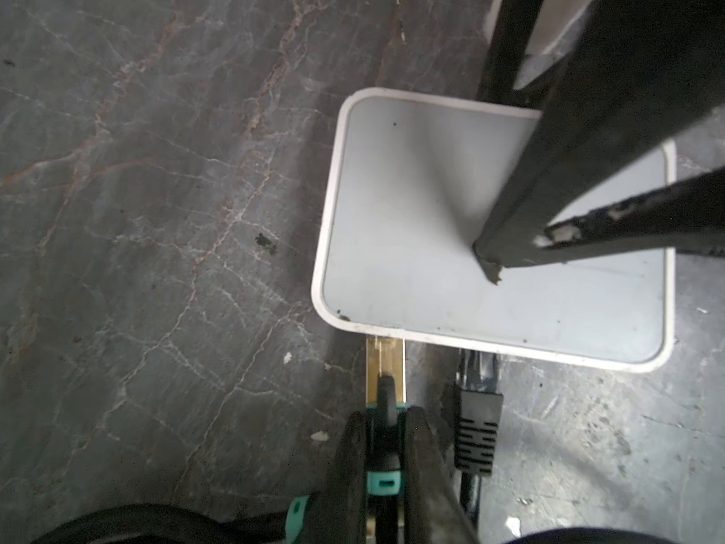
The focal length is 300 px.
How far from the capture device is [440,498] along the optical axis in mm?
62

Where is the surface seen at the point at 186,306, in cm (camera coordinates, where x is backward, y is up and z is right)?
(-11.4, -1.1, -6.2)

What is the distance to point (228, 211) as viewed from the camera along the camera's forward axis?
0.115 m

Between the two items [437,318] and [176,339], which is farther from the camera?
[176,339]

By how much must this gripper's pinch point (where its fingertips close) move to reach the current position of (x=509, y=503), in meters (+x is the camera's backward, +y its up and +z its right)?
(-0.003, -0.025, 0.041)

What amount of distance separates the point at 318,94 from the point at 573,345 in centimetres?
11.8

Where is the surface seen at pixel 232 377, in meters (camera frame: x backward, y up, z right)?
(-0.110, -0.033, -0.044)

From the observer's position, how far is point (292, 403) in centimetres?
10.8

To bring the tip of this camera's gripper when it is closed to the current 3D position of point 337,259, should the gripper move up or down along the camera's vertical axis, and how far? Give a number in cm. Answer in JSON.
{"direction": "up", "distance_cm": 5.0}

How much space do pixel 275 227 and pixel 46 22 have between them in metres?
0.124

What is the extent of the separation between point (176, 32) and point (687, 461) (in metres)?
0.237

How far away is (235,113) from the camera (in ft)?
0.389

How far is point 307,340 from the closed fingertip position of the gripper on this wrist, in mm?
38

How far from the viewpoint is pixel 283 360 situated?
0.109 m

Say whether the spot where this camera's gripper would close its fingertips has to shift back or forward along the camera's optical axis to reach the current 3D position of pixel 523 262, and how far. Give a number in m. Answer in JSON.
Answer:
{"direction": "back", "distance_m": 0.017}

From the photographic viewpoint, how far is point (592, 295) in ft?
0.268

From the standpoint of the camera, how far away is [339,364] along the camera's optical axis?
0.108m

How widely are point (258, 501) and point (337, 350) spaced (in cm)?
5.1

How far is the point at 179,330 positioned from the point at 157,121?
7.5cm

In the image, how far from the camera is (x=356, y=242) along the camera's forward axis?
88 mm

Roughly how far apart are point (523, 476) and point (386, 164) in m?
0.105

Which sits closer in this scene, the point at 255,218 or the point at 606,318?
the point at 606,318

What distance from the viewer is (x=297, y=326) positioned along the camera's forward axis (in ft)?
0.361

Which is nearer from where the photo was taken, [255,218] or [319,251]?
[319,251]

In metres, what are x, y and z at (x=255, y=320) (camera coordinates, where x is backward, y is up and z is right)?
(-0.111, -0.015, -0.037)
